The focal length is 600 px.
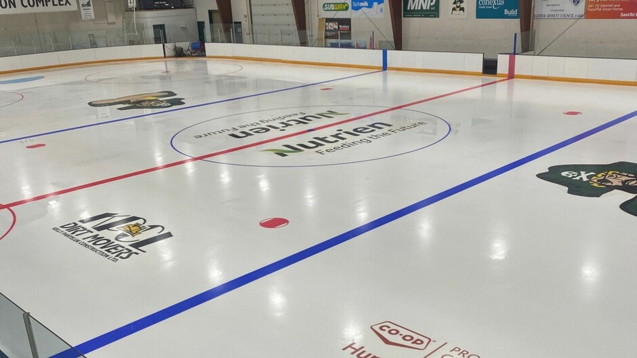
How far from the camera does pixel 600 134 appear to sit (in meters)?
10.5

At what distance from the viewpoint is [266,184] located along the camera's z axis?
848 cm

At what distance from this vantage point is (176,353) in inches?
178

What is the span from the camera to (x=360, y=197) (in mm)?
7758

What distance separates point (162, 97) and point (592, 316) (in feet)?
46.3

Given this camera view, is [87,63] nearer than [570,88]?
No

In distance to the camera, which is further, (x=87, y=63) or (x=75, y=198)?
(x=87, y=63)

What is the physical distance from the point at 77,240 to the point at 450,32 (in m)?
17.3

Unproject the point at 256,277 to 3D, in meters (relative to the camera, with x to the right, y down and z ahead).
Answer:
(-0.59, 0.93, 5.68)

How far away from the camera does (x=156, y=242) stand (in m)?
6.66

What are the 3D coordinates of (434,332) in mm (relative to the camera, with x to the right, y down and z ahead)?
(897, 1185, 4633)

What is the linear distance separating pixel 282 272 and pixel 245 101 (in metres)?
10.3

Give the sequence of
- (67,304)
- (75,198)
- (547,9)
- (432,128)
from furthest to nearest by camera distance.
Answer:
(547,9) → (432,128) → (75,198) → (67,304)

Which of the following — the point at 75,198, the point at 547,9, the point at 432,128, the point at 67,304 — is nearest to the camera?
the point at 67,304

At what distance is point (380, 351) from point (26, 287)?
353 centimetres

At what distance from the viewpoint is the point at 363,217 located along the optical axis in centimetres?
708

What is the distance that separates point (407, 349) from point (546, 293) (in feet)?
5.00

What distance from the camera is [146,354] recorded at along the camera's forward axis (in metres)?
4.54

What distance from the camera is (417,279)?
5516mm

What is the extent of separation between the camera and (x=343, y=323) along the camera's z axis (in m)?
4.82

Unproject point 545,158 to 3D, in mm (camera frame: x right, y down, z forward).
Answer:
(3464, -305, 9172)

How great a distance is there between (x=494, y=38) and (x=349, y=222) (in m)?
15.1

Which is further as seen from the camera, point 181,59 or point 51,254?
point 181,59
